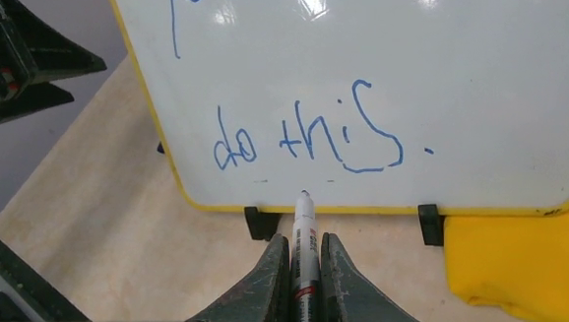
Find the distance between the spot at pixel x=35, y=26 and the camera. [inches] Answer: 16.4in.
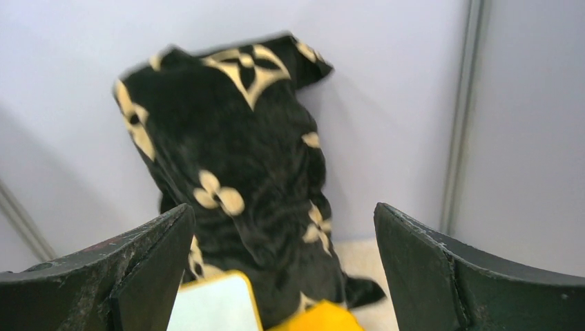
Find the distance between the spot at pixel x=523, y=60 and the camera. [inches] Answer: 18.6in.
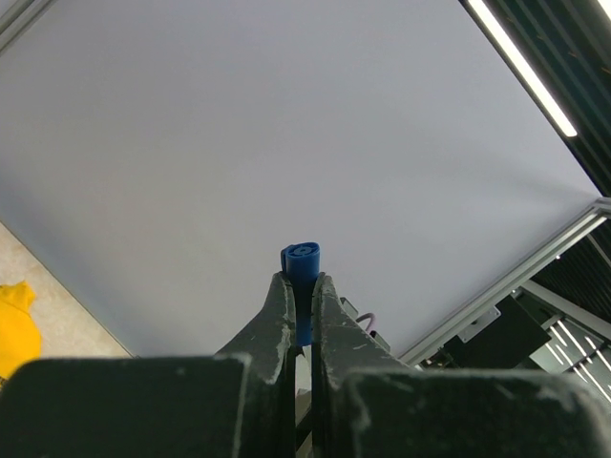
Find the distance between the spot at pixel x=278, y=144 and the camera. [inches] Answer: 32.4in.
